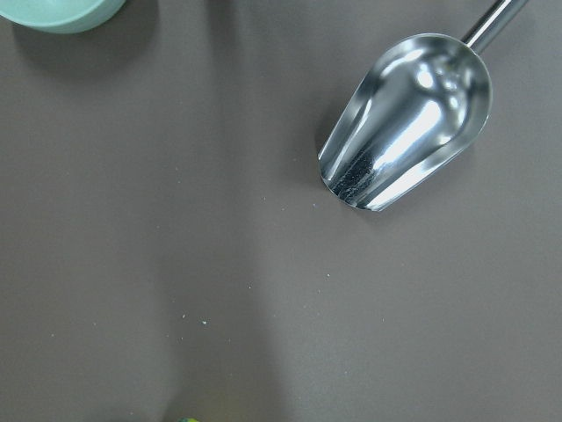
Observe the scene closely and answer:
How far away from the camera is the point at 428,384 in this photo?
1.179ft

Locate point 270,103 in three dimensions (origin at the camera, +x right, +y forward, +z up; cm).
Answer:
(-1.1, 36.2, 9.5)

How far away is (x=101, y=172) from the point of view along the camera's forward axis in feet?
1.21

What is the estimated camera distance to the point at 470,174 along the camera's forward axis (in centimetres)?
35.5

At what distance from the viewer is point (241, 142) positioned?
364 millimetres

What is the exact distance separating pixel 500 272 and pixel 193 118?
30.3 centimetres

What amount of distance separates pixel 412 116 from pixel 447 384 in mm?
236

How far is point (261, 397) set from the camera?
0.37 m

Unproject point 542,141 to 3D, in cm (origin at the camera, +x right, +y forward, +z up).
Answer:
(22.6, 35.2, 6.0)

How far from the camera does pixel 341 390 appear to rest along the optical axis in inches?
14.28

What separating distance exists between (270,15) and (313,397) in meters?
0.34

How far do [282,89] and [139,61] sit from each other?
5.20 inches

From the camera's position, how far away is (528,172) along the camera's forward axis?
0.35 metres

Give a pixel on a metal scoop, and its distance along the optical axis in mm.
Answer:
[404, 123], 332 mm

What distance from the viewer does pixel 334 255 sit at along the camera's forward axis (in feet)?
1.19
